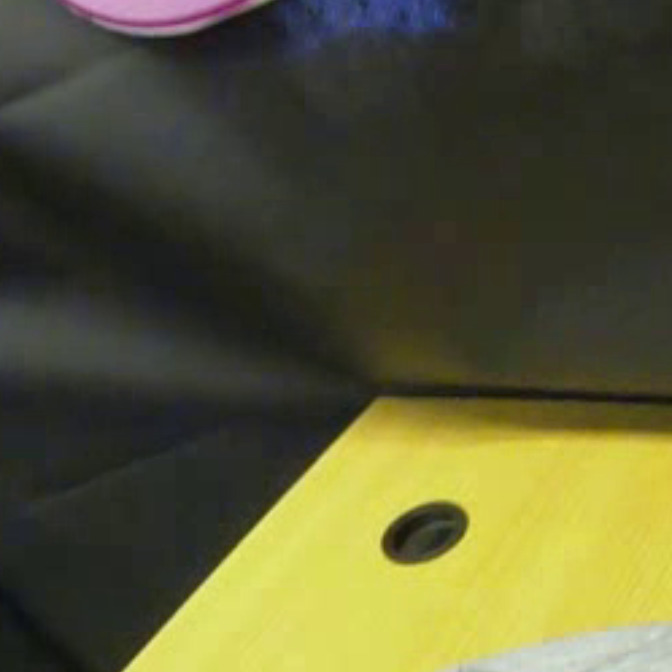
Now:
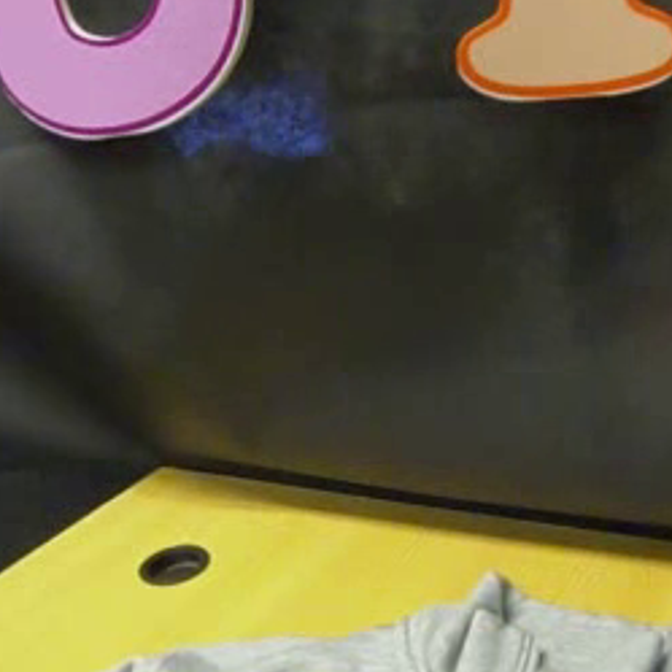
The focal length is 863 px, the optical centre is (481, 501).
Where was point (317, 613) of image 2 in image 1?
[627, 584]
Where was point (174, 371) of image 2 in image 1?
[367, 285]
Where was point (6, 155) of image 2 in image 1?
[91, 77]
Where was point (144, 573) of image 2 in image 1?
[389, 548]
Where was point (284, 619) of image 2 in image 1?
[587, 598]
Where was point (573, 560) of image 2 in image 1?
out of view
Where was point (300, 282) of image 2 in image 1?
[531, 155]
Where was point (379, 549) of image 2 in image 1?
out of view
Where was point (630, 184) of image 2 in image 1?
out of view
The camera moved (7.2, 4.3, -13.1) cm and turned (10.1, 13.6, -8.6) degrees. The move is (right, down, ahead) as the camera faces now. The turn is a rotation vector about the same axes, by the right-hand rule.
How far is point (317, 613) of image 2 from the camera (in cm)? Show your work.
Same point in image 1: (627, 584)
Lens distortion: too large to triangulate
Depth ~ 55.0 cm
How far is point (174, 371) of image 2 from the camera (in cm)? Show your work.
Same point in image 1: (367, 285)
Lens distortion: too large to triangulate
Depth ~ 63.6 cm
